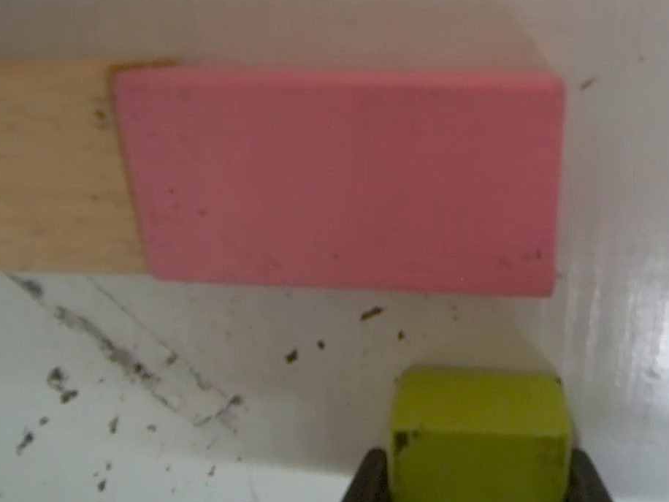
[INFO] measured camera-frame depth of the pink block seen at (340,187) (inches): 2.7
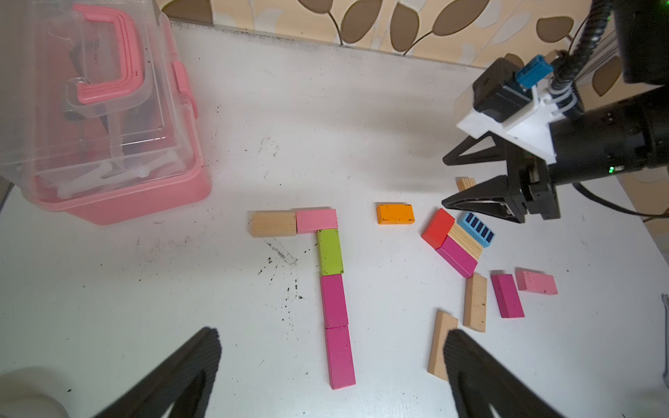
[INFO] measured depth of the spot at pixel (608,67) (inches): 23.7
